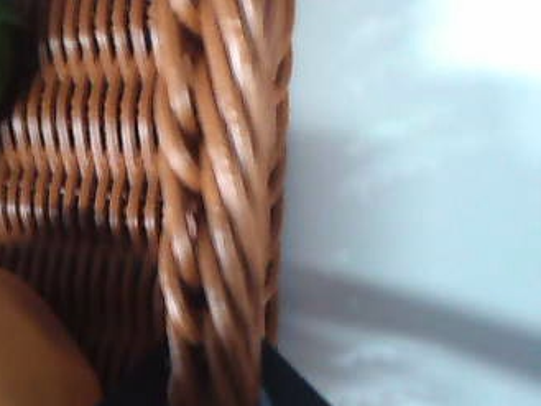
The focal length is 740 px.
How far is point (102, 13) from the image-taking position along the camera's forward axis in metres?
0.173

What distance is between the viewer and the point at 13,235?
188 millimetres

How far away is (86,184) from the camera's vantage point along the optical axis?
176 millimetres

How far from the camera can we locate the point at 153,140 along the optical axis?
0.545ft

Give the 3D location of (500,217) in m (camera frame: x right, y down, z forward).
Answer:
(0.044, 0.003, 0.146)

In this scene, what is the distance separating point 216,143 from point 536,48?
0.072m

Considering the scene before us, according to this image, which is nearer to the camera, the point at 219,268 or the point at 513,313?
the point at 219,268

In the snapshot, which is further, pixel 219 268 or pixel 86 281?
pixel 86 281

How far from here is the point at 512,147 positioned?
144mm

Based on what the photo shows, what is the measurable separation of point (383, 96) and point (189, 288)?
0.073 m

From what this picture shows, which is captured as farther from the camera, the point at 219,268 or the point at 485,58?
the point at 485,58

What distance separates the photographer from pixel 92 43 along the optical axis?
0.175 metres

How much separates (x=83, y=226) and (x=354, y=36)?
7.7 cm

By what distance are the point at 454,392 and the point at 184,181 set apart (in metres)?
0.081

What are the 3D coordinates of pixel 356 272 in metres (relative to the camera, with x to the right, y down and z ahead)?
(0.018, 0.015, 0.162)

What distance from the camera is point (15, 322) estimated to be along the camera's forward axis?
0.477 feet

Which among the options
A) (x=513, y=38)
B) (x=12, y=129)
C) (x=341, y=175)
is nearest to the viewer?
(x=513, y=38)

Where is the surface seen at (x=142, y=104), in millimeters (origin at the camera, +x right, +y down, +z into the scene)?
(-29, -23, 168)

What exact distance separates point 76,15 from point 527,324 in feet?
0.401

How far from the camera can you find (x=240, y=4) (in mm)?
100

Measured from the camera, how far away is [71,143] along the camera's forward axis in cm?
17.8

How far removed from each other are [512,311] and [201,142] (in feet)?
0.249

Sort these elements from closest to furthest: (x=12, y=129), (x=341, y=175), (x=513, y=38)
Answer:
(x=513, y=38) → (x=341, y=175) → (x=12, y=129)
